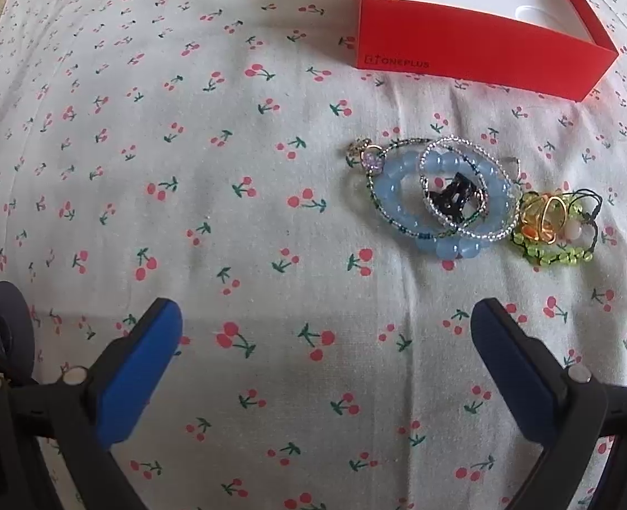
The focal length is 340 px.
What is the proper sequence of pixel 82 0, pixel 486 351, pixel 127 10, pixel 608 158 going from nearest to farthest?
1. pixel 486 351
2. pixel 608 158
3. pixel 127 10
4. pixel 82 0

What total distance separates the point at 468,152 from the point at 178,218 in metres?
0.161

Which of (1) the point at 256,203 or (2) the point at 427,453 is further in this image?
(1) the point at 256,203

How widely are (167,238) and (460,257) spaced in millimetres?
147

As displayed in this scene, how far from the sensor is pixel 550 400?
0.192ft

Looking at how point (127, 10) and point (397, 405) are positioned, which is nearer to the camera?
point (397, 405)

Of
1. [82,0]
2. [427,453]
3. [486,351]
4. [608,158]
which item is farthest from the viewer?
[82,0]

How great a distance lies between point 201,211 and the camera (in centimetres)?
16.8

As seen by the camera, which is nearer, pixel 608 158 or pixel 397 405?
pixel 397 405

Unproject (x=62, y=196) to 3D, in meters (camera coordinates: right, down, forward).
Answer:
(-0.165, -0.032, 0.179)

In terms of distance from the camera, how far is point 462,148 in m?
0.173

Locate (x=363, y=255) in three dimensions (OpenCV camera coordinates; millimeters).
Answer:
(23, 0, 159)

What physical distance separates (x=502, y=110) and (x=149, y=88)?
0.750 ft

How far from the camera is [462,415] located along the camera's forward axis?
131 mm

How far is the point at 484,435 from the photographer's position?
12.7cm

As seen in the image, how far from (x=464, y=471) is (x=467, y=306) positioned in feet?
0.263

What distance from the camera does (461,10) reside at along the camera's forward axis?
13.4cm

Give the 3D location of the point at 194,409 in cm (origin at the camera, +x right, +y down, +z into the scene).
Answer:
(-5.5, 7.3, 14.2)

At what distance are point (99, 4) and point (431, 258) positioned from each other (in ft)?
1.303

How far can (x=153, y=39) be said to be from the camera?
0.671ft

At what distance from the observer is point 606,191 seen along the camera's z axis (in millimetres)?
157

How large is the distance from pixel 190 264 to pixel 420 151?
133 mm

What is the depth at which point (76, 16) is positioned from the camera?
0.797ft
